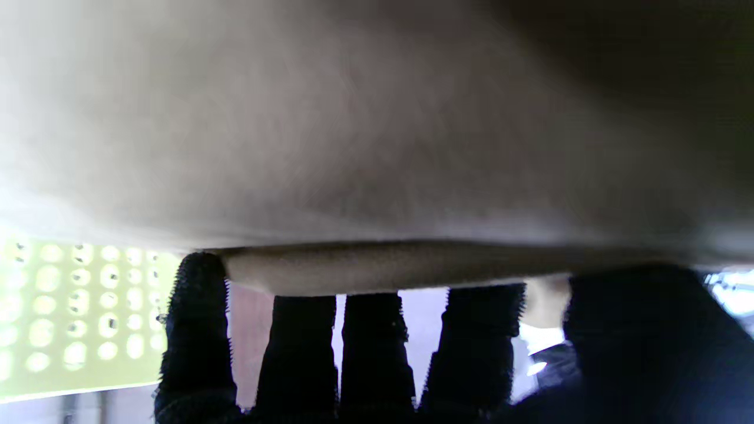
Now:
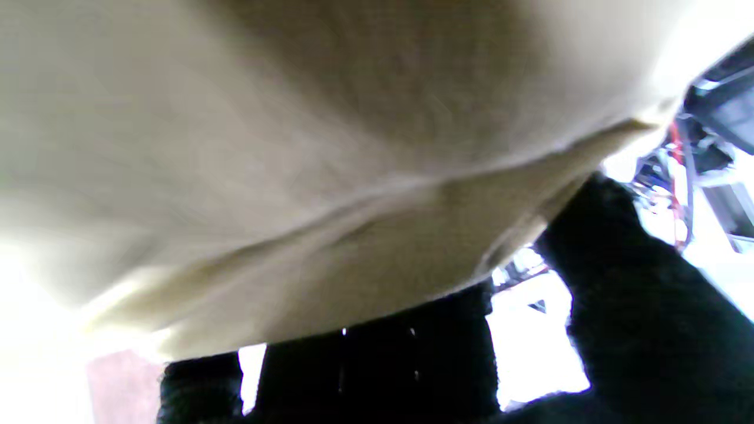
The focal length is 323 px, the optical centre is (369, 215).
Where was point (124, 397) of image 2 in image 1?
[253, 327]
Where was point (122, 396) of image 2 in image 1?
[251, 326]
